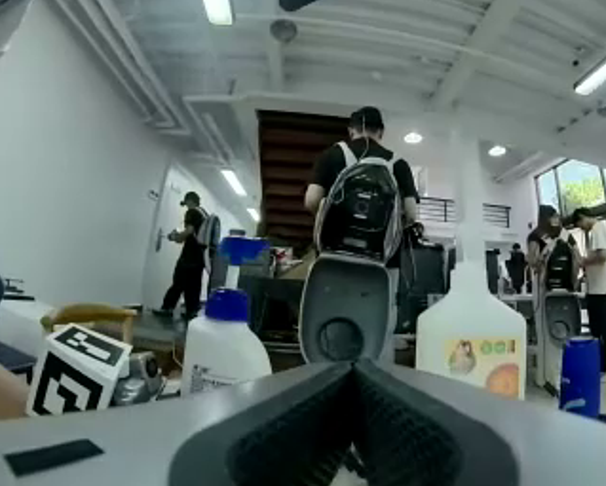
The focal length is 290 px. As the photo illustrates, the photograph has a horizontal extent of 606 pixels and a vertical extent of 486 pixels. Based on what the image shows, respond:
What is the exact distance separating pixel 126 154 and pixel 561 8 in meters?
4.267

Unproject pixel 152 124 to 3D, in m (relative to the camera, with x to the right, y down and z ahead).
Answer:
(-1.826, -1.365, 3.150)

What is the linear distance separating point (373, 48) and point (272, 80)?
3.247 ft

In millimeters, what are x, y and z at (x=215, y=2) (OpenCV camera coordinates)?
(-637, -1542, 1520)

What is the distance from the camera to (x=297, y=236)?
4.466 m

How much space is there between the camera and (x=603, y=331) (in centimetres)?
162.1

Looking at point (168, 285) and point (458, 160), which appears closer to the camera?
point (458, 160)

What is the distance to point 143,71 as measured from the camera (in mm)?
2210

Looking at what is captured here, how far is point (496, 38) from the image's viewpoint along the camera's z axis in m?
1.522

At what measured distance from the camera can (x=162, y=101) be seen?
2770mm

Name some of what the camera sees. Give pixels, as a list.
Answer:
- bottle [225, 344]

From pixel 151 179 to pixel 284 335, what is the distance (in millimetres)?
2597

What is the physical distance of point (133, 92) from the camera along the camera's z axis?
254.1 centimetres

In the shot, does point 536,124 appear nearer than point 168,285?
Yes

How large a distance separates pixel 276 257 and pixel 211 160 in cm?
248.4

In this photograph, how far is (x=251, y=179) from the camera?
16.247 ft

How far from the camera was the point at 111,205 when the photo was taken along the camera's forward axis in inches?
109.59

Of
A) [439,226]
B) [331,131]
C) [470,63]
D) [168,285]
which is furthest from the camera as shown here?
[439,226]
